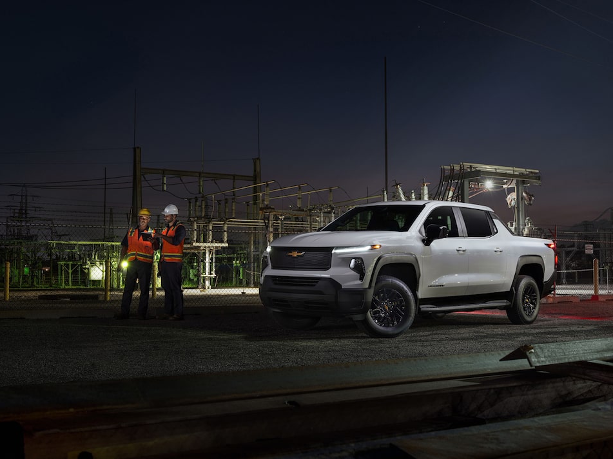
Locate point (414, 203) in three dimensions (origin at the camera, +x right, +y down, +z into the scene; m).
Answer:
(1.64, -0.39, 9.28)

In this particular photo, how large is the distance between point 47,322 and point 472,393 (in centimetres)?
940

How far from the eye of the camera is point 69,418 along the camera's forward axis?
2.93m

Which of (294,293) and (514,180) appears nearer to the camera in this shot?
(294,293)

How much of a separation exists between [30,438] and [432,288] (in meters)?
6.92

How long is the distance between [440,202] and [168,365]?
496cm

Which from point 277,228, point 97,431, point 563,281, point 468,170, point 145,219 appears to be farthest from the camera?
point 563,281

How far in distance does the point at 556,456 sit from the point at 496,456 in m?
0.33

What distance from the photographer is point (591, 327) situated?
378 inches

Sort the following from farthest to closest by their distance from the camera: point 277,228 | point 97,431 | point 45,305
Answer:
1. point 277,228
2. point 45,305
3. point 97,431

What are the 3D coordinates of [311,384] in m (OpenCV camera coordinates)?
(0.03, 0.91, 3.58)

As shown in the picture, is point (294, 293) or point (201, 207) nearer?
point (294, 293)

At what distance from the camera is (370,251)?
8.11 m

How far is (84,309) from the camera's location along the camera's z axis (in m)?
12.7

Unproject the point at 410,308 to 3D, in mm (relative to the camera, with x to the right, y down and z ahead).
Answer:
(1452, 1093, 8457)

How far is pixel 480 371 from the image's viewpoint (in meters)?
4.09

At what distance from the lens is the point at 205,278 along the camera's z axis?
24.6m

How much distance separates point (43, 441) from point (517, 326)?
883 centimetres

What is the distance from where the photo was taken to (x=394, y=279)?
8318mm

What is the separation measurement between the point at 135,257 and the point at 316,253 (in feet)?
15.1

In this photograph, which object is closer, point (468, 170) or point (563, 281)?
point (468, 170)

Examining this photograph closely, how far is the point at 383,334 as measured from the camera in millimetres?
8293

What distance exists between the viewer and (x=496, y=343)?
7668 mm
